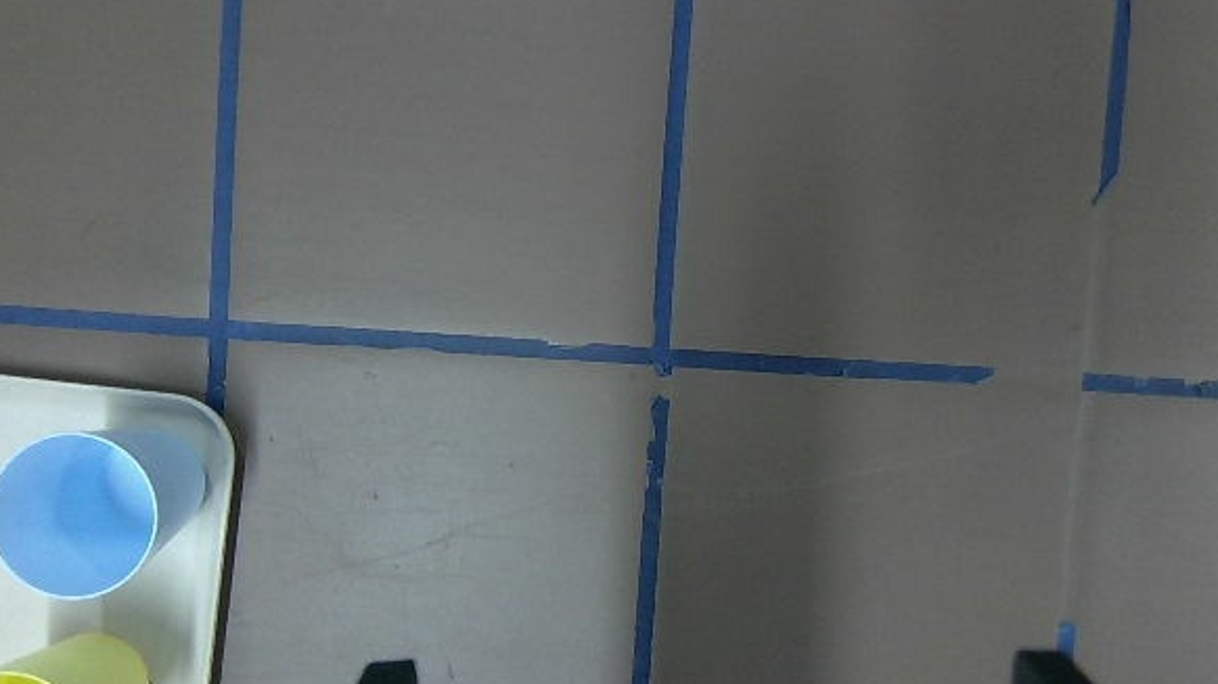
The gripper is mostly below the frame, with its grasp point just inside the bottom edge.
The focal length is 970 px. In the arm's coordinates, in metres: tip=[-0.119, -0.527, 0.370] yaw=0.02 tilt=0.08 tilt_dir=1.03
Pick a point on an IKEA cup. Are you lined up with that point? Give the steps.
IKEA cup: pixel (88, 503)
Going straight down, the gripper lands at: (629, 408)
Error right in the image ≈ -0.268 m
Error up in the image ≈ -0.037 m
Image right, in the arm's axes = (cos(yaw), sin(yaw)) = (cos(0.02), sin(0.02)) = (1.000, 0.020)
Image up, in the arm's axes = (-sin(yaw), cos(yaw)) = (-0.020, 1.000)
Move = error right * image right + error up * image up = -0.268 * (1.000, 0.020) + (-0.037) * (-0.020, 1.000) = (-0.267, -0.042) m
Goal = tip + move = (-0.119, -0.527) + (-0.267, -0.042) = (-0.386, -0.569) m
Length of the move = sqrt((-0.267)^2 + (-0.042)^2) = 0.270 m
Lined up (within 0.02 m)? 0.270 >= 0.02, so no
